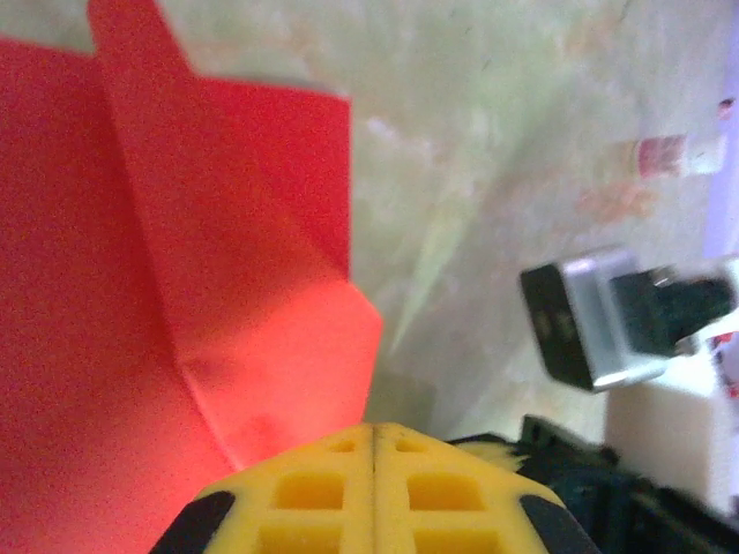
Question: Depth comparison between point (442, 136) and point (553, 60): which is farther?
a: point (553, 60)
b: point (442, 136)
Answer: a: point (553, 60)

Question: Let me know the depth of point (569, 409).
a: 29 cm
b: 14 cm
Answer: a: 29 cm

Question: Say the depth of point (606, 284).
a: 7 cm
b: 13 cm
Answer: b: 13 cm

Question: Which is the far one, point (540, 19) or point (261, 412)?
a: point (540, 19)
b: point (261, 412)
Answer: a: point (540, 19)

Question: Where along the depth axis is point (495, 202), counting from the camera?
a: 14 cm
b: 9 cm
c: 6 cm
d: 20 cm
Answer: d: 20 cm

